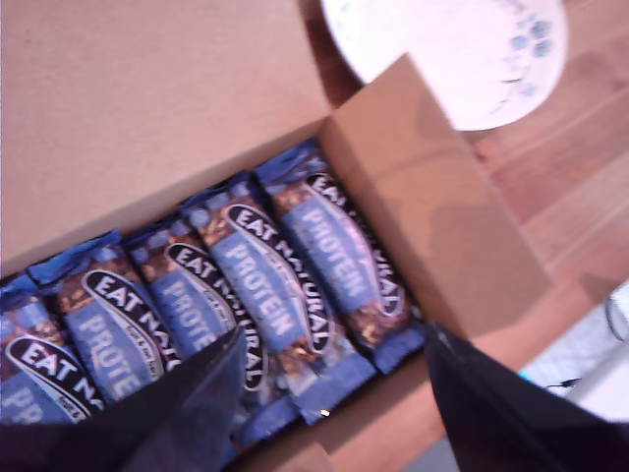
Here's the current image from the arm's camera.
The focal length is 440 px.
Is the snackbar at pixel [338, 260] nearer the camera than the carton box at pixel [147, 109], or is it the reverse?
carton box
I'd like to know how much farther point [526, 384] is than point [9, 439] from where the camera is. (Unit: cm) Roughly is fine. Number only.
4
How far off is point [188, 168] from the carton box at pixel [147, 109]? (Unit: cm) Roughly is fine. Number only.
3
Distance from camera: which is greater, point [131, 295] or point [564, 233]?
point [564, 233]
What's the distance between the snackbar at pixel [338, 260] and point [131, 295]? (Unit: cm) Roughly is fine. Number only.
11
